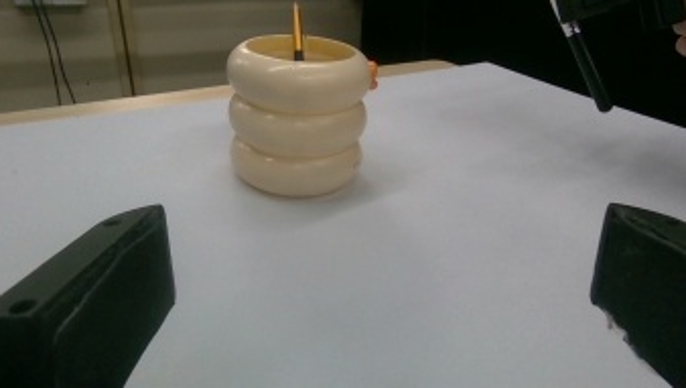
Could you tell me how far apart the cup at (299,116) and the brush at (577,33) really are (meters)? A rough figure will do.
About 0.25 m

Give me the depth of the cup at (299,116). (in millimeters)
About 290 mm

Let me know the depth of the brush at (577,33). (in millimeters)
About 368 mm

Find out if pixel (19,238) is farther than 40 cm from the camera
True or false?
False

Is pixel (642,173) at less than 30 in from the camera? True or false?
True

